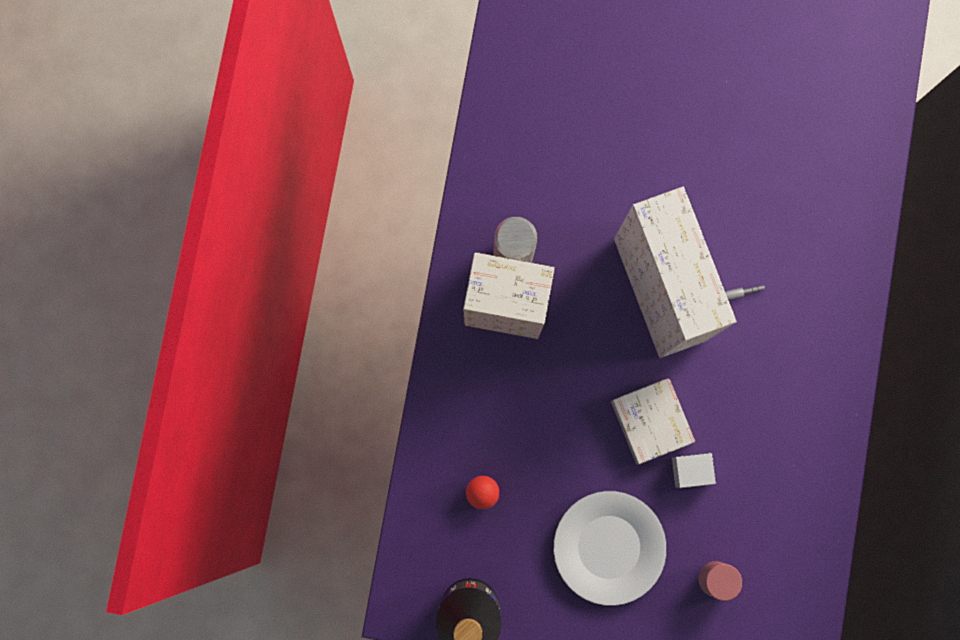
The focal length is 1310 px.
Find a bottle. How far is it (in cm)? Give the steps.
Pixel: (469, 612)
Edges: (439, 609), (499, 609)
Apparent size = 499 − 439 = 60 px
Actual size ≈ 6.9 cm
Distance from the camera = focal length × actual size ÷ apparent size = 1310 × 6.9 ÷ 60 = 150.7 cm
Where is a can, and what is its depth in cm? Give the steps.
Pixel: (515, 240)
Edges: (511, 259), (519, 217)
Apparent size = √((519 − 511)² + (259 − 217)²) = 43 px
Actual size ≈ 5.4 cm
Distance from the camera = focal length × actual size ÷ apparent size = 1310 × 5.4 ÷ 43 = 164.5 cm
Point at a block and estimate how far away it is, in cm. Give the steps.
Pixel: (693, 470)
Edges: (674, 472), (713, 468)
Apparent size = √((713 − 674)² + (472 − 468)²) = 39 px
Actual size ≈ 5.0 cm
Distance from the camera = focal length × actual size ÷ apparent size = 1310 × 5.0 ÷ 39 = 167.9 cm
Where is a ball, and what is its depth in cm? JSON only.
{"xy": [482, 492], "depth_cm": 167.3}
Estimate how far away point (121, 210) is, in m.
2.676
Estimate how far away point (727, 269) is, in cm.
175.2
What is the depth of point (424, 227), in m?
2.672
